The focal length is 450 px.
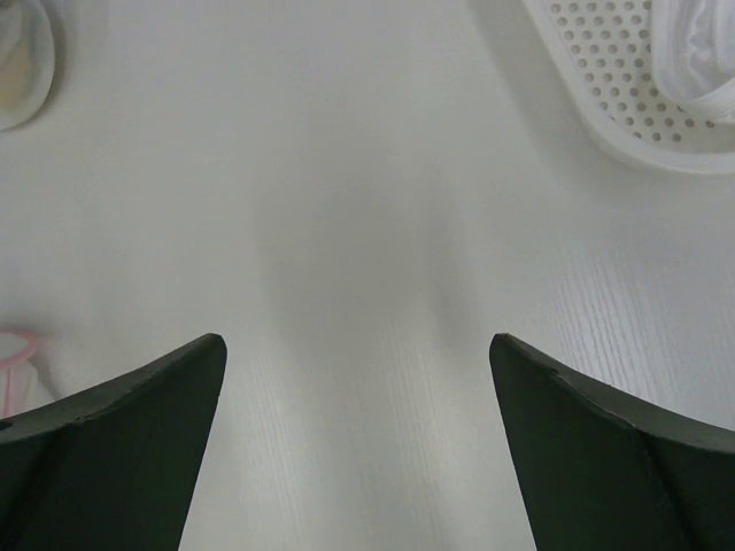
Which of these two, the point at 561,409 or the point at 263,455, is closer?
the point at 561,409

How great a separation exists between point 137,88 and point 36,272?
21.8 centimetres

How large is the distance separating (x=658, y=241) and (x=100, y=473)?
0.342 m

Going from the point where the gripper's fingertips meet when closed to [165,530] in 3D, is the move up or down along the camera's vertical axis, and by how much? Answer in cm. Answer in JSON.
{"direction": "down", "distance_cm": 4.0}

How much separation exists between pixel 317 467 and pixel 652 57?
0.387m

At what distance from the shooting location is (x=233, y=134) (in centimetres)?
40.5

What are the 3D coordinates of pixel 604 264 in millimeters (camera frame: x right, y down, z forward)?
(167, -10, 315)

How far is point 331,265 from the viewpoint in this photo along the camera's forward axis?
0.372 meters

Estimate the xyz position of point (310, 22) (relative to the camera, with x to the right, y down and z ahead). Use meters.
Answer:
(-0.050, -0.224, 0.390)

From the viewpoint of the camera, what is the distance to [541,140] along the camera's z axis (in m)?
0.331

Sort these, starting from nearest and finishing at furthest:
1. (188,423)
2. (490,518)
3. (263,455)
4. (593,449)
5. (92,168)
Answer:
(593,449), (188,423), (490,518), (263,455), (92,168)

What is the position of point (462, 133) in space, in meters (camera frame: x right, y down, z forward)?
(0.073, -0.113, 0.348)

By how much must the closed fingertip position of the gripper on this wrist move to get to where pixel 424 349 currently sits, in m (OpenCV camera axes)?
(0.048, 0.034, 0.198)

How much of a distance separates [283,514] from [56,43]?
1.727 feet

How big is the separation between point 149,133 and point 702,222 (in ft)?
1.532

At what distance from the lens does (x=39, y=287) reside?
18.18 inches

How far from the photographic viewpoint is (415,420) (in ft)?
1.137

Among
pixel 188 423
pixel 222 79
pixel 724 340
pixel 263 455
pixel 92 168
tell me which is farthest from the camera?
pixel 92 168

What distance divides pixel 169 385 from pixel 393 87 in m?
0.323

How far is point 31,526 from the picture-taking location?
0.213ft

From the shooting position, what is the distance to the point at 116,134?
1.454 feet

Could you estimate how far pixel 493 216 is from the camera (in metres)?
0.338

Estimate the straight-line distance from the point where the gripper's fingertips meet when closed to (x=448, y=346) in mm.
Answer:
206

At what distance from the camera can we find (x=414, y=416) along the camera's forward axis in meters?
0.347

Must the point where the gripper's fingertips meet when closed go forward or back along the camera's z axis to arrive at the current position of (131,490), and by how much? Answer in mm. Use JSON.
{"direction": "back", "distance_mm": 59}

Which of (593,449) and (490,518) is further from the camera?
(490,518)

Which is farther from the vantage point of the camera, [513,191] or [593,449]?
[513,191]
